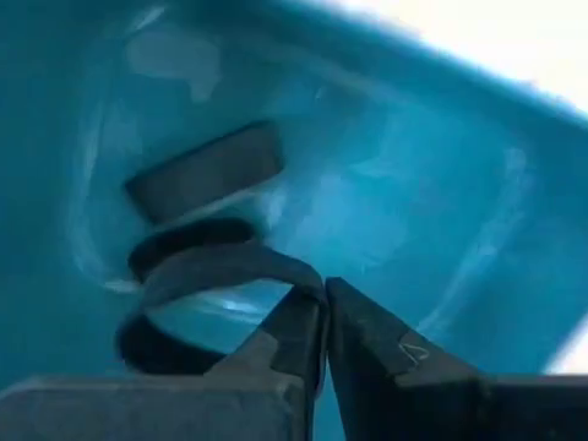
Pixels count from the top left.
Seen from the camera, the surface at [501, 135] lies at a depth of 160 millimeters.
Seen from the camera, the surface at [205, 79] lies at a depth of 138 millimeters.
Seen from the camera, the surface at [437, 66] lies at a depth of 147 millimeters.
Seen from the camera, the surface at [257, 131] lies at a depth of 146 millimeters.
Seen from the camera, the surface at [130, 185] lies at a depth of 148 millimeters.
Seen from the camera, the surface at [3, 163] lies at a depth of 143 millimeters.
